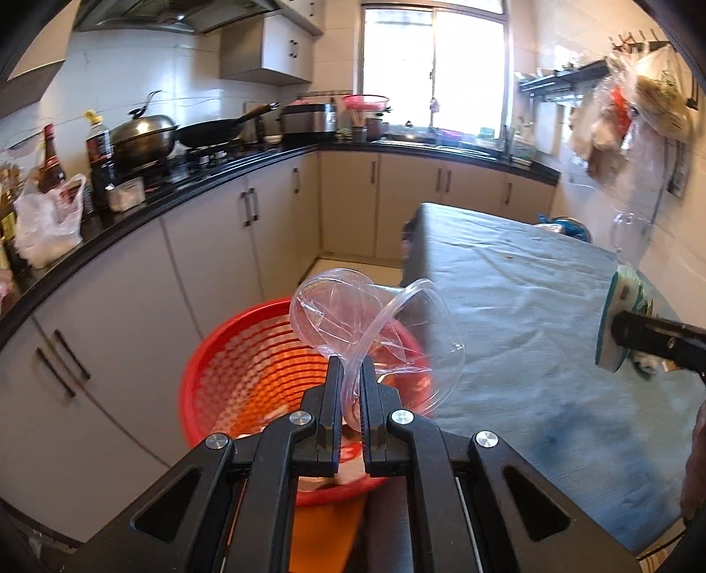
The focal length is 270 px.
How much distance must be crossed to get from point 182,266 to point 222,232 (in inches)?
7.84

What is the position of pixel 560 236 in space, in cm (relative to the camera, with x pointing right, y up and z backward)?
(54.3, 14.8, -53.7)

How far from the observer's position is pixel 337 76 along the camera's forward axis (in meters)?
1.539

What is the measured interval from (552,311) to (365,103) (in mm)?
1757

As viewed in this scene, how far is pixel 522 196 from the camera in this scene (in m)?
1.273

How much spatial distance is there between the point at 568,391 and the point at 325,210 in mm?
1618

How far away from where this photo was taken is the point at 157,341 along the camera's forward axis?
551 millimetres

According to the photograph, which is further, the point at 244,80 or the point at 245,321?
the point at 244,80

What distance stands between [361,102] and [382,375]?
1877 millimetres

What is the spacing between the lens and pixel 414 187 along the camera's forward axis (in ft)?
4.680

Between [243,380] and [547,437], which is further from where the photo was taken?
[243,380]

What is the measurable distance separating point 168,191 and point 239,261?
39.6 cm

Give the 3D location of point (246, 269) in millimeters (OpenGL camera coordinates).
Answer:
(-388, 91, -957)

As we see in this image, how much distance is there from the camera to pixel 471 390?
19.6cm

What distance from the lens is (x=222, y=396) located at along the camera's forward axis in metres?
0.235

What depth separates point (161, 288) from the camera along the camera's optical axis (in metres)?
0.553

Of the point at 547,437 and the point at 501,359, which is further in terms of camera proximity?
the point at 501,359

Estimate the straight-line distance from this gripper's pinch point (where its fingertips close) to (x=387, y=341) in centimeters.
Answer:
2.8

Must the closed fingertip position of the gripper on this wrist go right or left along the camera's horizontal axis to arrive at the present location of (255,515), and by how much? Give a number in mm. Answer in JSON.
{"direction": "left", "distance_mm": 21}

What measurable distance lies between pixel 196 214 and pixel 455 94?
1.932 metres

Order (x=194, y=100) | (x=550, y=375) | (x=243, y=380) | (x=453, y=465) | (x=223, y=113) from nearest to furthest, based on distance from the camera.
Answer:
(x=453, y=465) < (x=550, y=375) < (x=243, y=380) < (x=194, y=100) < (x=223, y=113)

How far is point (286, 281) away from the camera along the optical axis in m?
1.339

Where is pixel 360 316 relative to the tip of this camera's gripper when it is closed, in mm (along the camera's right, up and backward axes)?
(5, 23, -1)

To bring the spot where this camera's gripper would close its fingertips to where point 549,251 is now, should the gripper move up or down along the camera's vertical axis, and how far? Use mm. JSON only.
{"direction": "up", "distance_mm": 124}

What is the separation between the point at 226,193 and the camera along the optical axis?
746 millimetres

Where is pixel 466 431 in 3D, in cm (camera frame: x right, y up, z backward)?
(8.4, -10.0, -16.6)

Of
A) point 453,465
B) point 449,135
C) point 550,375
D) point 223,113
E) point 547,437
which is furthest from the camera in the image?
point 449,135
